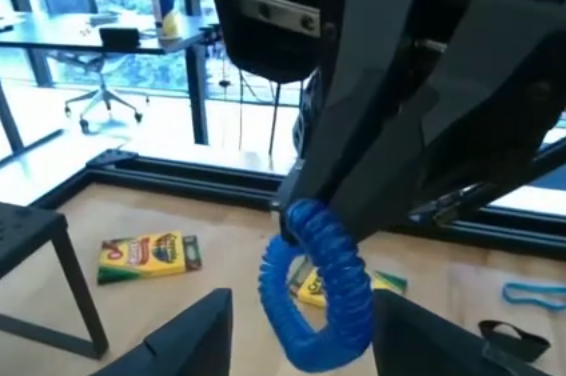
- I'd like the real length of the yellow crayon box seen at column 151, row 255, please. Report lengths in centimeters.
- About 11.5 centimeters
- Estimate the camera's range to the yellow crayon box seen at column 151, row 255. Report lengths in centimeters.
- About 50.6 centimeters
